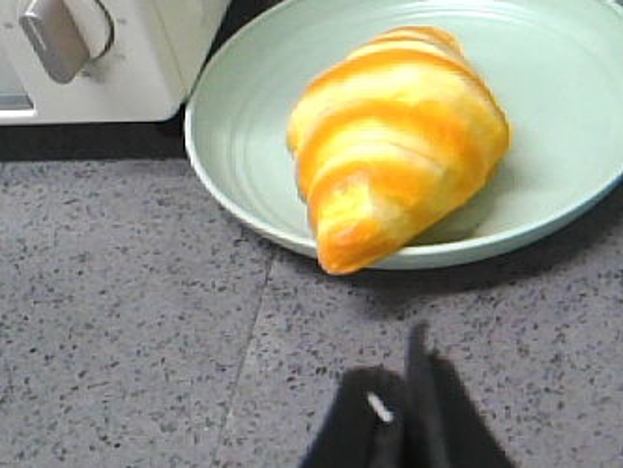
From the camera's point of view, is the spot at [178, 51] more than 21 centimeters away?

yep

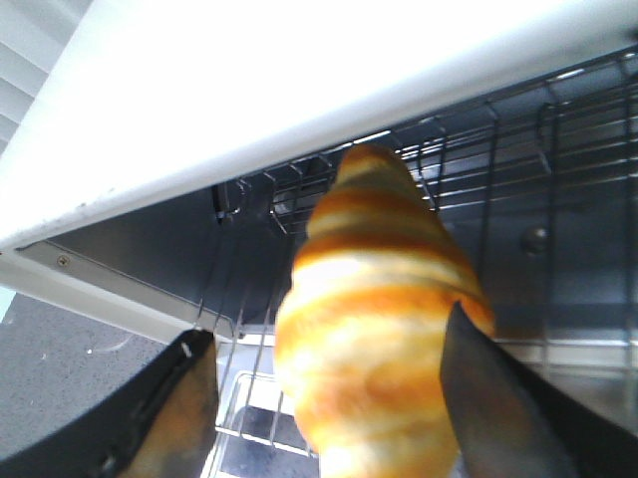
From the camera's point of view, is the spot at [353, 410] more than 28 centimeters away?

nope

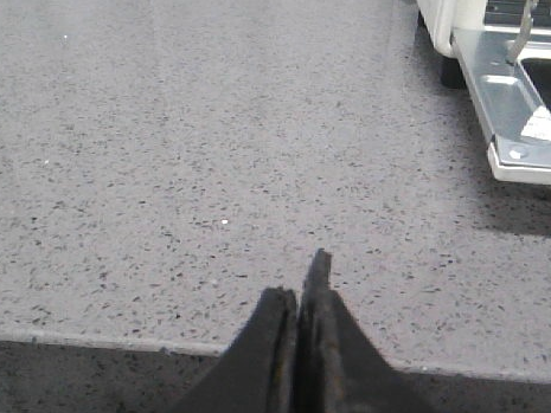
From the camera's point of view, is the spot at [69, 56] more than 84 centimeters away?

nope

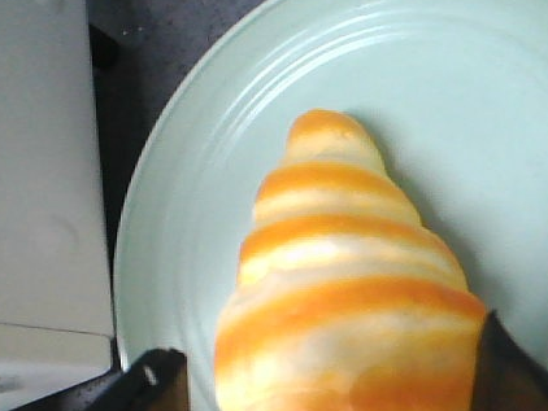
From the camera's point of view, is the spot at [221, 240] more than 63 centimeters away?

nope

